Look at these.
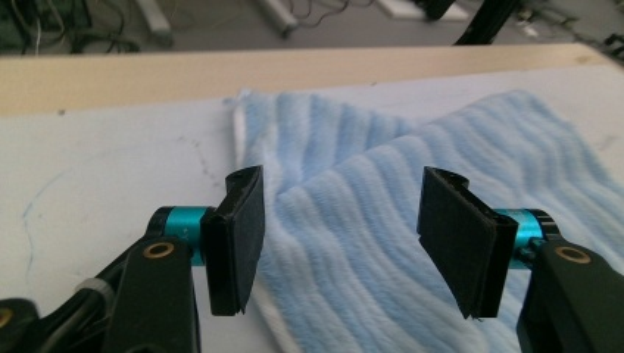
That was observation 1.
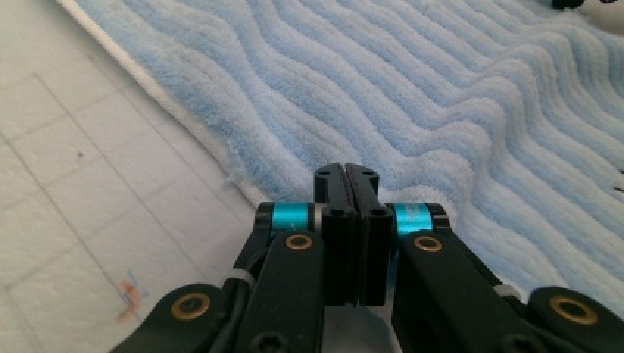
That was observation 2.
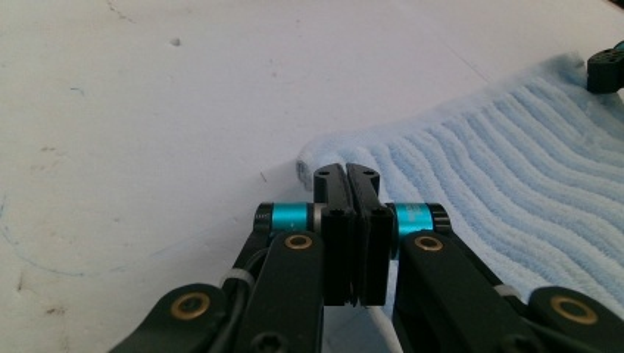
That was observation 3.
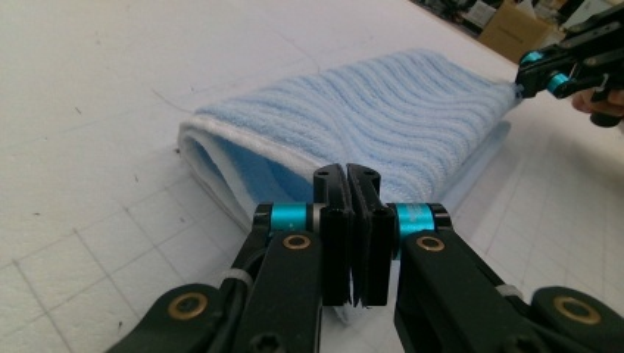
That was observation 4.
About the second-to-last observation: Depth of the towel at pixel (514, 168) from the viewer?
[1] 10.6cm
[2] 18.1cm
2
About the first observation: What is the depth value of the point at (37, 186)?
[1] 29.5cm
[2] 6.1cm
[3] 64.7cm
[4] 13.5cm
4
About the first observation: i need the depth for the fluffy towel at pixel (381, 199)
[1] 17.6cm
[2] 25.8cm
1
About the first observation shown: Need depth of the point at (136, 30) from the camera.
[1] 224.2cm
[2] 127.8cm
2
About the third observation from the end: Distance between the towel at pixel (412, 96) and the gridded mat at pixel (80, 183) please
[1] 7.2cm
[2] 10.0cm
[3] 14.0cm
3
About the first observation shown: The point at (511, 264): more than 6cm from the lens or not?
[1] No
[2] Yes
2
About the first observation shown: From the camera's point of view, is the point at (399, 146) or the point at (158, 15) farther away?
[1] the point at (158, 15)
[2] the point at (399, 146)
1
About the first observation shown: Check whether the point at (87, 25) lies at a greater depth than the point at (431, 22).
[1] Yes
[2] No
2
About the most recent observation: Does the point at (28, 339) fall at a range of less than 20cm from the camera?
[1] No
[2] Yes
2
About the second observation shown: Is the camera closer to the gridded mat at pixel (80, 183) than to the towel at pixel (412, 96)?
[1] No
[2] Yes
2
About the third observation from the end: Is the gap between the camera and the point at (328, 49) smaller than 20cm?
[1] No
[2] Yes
2
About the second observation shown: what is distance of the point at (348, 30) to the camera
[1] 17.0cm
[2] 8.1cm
1
